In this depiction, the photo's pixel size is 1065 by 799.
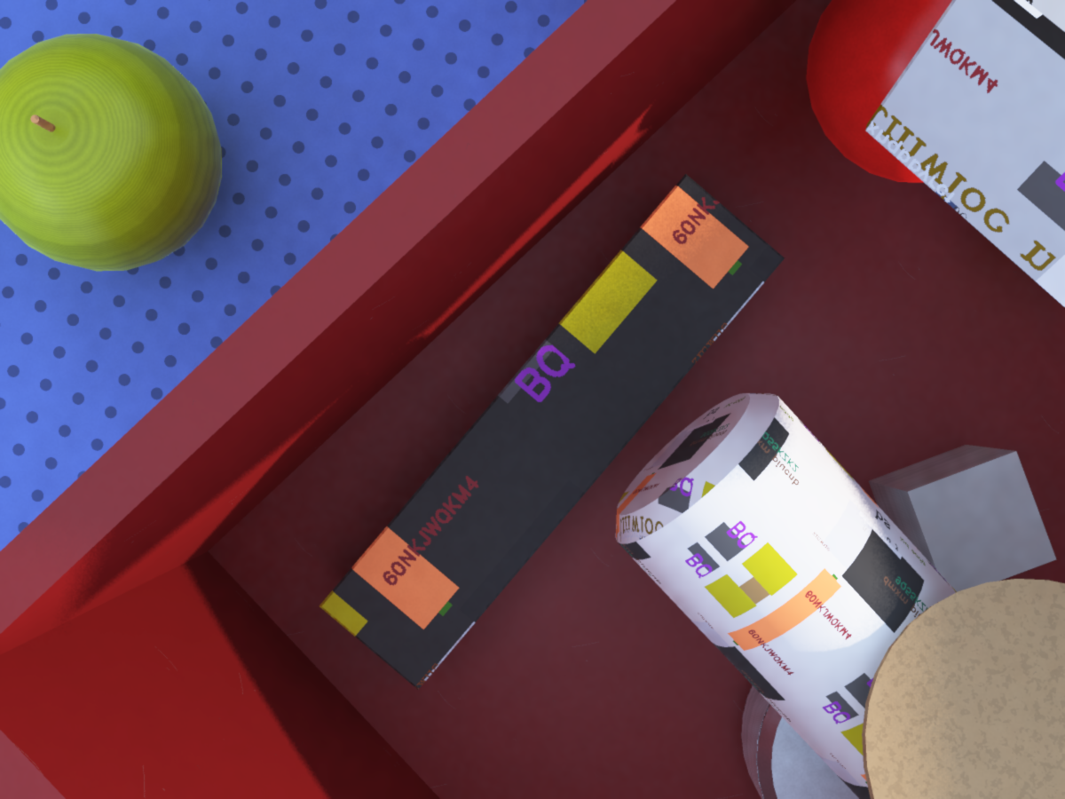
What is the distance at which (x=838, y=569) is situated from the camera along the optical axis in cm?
27.5

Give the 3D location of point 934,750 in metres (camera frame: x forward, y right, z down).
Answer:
(0.262, 0.106, 0.092)

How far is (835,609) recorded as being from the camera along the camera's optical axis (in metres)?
0.275

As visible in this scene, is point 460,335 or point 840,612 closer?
point 840,612

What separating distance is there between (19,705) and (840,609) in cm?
20.7

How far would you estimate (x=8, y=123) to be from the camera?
31.0 centimetres

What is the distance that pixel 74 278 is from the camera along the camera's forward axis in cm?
38.1

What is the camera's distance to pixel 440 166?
0.693 ft

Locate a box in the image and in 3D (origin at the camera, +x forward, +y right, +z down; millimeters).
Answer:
(552,431), at (340, 7, 11)

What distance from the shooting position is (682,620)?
37.9 centimetres

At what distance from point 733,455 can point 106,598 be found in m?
0.182

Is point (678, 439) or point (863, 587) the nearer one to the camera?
point (863, 587)

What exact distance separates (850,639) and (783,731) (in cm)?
8.5

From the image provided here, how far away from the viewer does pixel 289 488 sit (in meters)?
0.379

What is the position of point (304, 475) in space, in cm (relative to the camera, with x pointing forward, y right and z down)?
(37.9, -8.7, 2.9)

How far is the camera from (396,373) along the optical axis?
0.374 metres

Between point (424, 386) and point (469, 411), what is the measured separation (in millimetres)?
19

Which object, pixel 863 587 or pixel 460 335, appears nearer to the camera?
pixel 863 587
